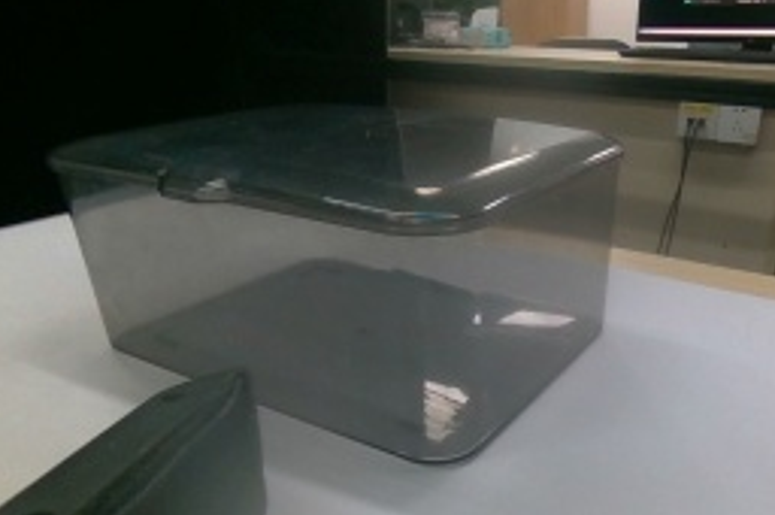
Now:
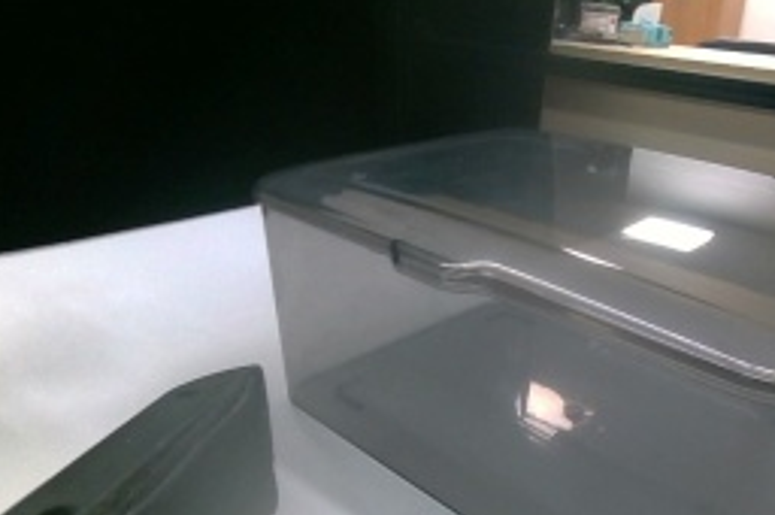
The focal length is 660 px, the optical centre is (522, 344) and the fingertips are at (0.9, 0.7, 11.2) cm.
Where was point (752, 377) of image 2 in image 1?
[388, 222]
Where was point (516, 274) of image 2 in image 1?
[248, 183]
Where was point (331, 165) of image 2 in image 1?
[125, 135]
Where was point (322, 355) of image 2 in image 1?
[138, 305]
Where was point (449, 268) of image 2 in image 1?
[202, 189]
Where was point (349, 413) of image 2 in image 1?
[167, 350]
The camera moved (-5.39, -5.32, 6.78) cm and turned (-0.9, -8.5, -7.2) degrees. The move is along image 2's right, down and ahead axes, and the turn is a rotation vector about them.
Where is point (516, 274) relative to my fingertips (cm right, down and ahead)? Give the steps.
Match in image 1: (248, 183)
Lens distortion: small
Corrected for the turn = (248, 183) rotated by (0.9, 8.5, 7.2) degrees = (377, 154)
Parallax in x = 377 - 516 = -139 px
Pixels from centre = 377 - 522 = -145 px
Depth = (focal length · move right - pixels from centre · move ahead) / parallax = (660 · (-5.39) - (-145) · 6.78) / (-139) = (-3557.4 - (-983.1)) / (-139) = -2574.3 / (-139) = 18.5 cm
Right of the camera = (x - centre x) · depth / focal length = (516 - 522) · 18.5 / 660 = -0.2 cm
Down from the camera = (y - centre y) · depth / focal length = (274 - 344) · 18.5 / 660 = -2.0 cm
From the fingertips = (right, down, depth) - fingertips = (-0.2, -2.0, 18.5) - (0.9, 0.7, 11.2) = (-1.1, -2.7, 7.3) cm
Between the fingers? no
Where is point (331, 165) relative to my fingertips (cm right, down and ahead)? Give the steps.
Match in image 1: (125, 135)
Lens distortion: small
Corrected for the turn = (125, 135) rotated by (0.9, 8.5, 7.2) degrees = (273, 99)
Parallax in y = 99 - 165 = -66 px
Pixels from centre = 99 - 344 = -245 px
Depth = (focal length · move down - pixels from centre · move ahead) / parallax = (660 · (-5.32) - (-245) · 6.78) / (-66) = (-3511.2 - (-1661.1)) / (-66) = -1850.1 / (-66) = 28.0 cm
Right of the camera = (x - centre x) · depth / focal length = (331 - 522) · 28.0 / 660 = -8.1 cm
Down from the camera = (y - centre y) · depth / focal length = (165 - 344) · 28.0 / 660 = -7.6 cm
From the fingertips = (right, down, depth) - fingertips = (-8.1, -7.6, 28.0) - (0.9, 0.7, 11.2) = (-9.0, -8.3, 16.8) cm
Between the fingers? no
